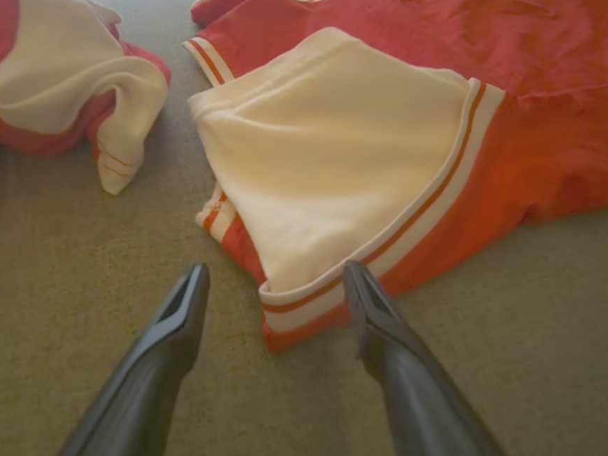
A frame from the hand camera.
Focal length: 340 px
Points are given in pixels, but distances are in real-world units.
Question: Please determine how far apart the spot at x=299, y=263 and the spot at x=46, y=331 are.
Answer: 9.1 cm.

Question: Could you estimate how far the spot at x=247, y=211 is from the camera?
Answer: 13.0 cm.

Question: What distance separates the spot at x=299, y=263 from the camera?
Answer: 11.5 cm.

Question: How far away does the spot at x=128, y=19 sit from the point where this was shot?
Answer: 24.6 cm.

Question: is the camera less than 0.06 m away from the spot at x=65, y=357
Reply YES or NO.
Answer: NO.

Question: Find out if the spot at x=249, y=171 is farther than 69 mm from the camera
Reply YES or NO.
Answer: YES.

